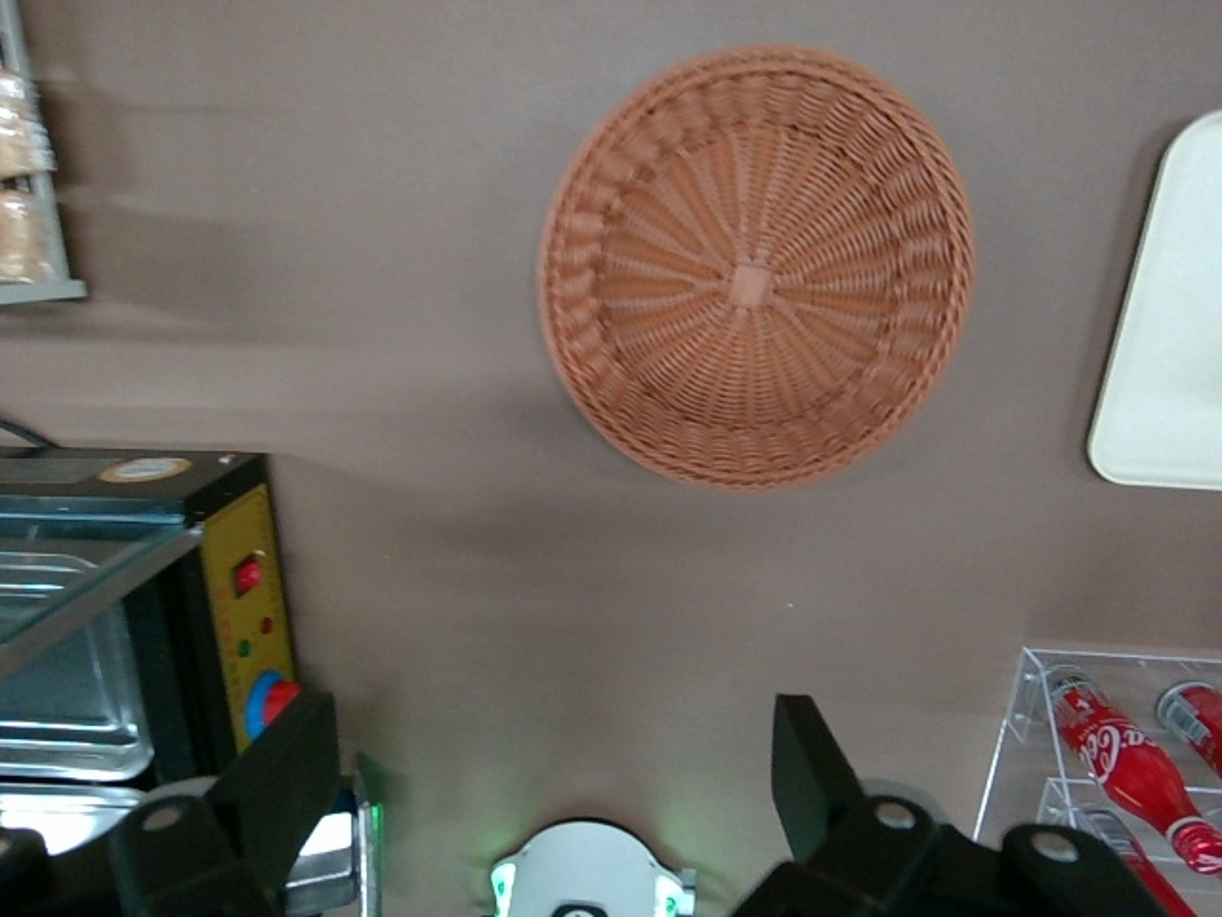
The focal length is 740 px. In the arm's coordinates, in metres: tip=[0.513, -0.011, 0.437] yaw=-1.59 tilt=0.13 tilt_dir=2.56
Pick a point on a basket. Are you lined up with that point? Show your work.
Basket: pixel (757, 262)
Where the gripper would land: (635, 386)
Error right in the picture ≈ 0.089 m
Error up in the picture ≈ 0.090 m
Picture right, in the arm's axes = (cos(yaw), sin(yaw)) = (cos(-1.59), sin(-1.59)) = (-0.019, -1.000)
Picture up, in the arm's axes = (-sin(yaw), cos(yaw)) = (1.000, -0.019)
Move = error right * picture right + error up * picture up = 0.089 * (-0.019, -1.000) + 0.090 * (1.000, -0.019) = (0.088, -0.091) m
Target = tip + move = (0.513, -0.011) + (0.088, -0.091) = (0.601, -0.102) m
Distance to move = sqrt(0.088^2 + (-0.091)^2) = 0.127 m
Lined up (within 0.02 m)? 0.127 >= 0.02, so no
